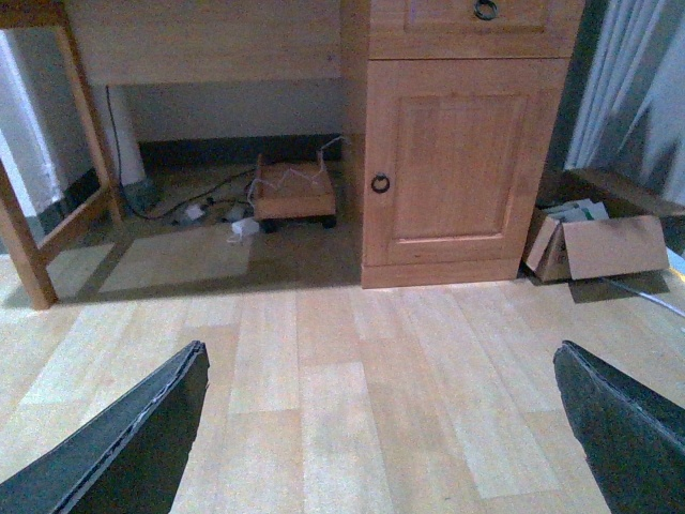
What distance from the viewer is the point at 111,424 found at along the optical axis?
72mm

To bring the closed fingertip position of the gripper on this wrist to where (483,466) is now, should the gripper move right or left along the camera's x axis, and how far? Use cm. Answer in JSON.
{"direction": "right", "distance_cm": 21.1}

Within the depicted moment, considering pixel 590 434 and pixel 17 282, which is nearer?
pixel 590 434

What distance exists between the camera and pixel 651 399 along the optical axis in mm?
77

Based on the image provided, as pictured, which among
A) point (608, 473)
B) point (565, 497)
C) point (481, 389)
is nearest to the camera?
point (608, 473)

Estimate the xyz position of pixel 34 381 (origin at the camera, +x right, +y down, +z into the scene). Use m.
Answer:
(-0.598, 0.232, 0.819)

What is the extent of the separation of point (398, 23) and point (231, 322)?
70.5cm

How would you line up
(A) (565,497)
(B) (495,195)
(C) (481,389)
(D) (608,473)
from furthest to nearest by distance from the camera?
(B) (495,195) → (C) (481,389) → (A) (565,497) → (D) (608,473)

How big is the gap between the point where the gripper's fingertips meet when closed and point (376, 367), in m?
0.767

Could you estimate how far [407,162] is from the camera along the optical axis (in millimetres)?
913

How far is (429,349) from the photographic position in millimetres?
882

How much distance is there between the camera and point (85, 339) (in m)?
0.923

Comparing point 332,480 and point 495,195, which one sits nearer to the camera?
point 332,480

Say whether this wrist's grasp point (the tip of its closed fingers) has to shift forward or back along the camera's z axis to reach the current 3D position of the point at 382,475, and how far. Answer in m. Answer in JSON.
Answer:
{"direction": "forward", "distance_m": 0.548}

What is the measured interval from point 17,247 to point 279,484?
786 mm

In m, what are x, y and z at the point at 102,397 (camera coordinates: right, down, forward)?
(-0.442, 0.249, 0.776)

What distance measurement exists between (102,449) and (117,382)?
863 mm

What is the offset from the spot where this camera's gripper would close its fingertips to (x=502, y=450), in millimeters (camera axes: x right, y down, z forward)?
(250, 281, 583)

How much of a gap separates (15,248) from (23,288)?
227 millimetres

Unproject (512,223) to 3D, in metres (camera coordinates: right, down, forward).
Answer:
(0.398, -0.091, 1.000)

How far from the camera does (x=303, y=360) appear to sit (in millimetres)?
864

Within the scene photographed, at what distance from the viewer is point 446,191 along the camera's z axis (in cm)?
95.1

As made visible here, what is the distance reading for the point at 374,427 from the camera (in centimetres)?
72.5

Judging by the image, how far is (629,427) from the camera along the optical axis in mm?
77

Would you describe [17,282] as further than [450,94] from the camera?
Yes

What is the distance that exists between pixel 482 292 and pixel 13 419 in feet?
3.219

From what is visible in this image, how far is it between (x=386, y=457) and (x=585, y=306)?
1.981 ft
